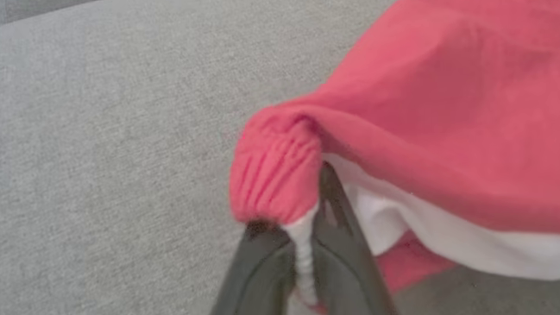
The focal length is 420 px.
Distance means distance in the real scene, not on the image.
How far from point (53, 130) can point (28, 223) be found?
0.169 feet

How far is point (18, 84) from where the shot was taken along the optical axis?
235 mm

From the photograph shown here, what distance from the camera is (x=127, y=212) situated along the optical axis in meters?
0.179

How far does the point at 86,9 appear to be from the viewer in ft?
0.976

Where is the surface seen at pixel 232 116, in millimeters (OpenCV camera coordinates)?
(-23, -20, 211)

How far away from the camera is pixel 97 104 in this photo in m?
0.219

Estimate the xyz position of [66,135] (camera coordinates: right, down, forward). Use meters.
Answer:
(-0.103, -0.011, 0.207)

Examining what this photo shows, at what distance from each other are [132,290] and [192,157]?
0.063m

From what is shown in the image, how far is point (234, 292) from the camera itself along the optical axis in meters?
0.070

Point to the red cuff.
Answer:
[274,179]

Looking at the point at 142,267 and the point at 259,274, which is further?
the point at 142,267

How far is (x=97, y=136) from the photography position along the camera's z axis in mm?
206

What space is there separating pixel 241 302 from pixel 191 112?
0.515 ft

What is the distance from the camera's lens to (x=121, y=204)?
0.597ft

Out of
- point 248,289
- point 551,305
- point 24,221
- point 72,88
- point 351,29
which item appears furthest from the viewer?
point 351,29

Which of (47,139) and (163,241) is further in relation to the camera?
(47,139)

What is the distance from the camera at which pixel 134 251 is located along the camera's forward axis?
0.553ft

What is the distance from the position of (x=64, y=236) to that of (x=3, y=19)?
36.1 cm
